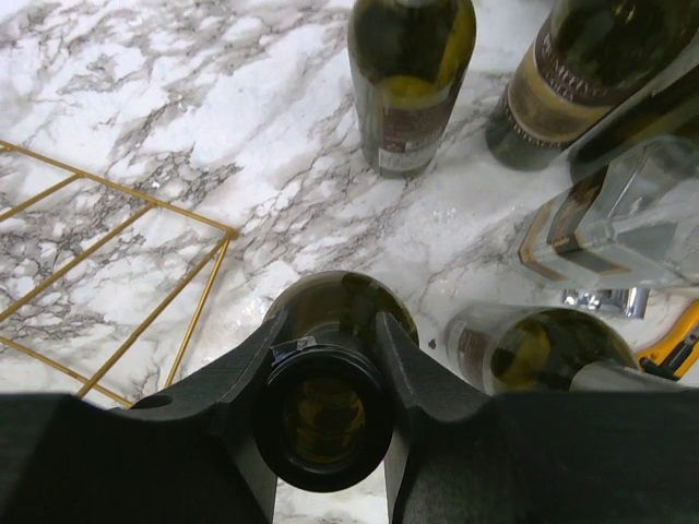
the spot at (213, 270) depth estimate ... 41.2 centimeters
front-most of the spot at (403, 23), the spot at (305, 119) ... the spot at (403, 23)
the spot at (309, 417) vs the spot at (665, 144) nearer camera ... the spot at (309, 417)
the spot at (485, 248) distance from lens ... 41.1 centimeters
